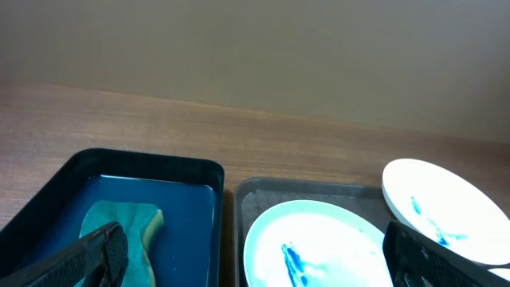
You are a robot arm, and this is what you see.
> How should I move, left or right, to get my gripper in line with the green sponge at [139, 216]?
left
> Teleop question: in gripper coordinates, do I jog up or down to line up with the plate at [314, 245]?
down
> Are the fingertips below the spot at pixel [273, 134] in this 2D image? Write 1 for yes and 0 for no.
1
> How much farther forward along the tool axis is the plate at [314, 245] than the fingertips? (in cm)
14.8cm
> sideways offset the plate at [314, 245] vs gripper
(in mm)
right by 69mm
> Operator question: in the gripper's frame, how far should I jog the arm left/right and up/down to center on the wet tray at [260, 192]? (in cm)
right by 0.8cm, down by 15.2cm
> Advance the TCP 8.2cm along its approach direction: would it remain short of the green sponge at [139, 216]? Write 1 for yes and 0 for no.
1
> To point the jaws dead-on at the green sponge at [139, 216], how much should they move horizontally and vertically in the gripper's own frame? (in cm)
left by 11.7cm, down by 10.8cm
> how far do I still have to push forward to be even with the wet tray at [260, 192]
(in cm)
23.0cm
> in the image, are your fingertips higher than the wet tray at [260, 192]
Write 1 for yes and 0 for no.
0
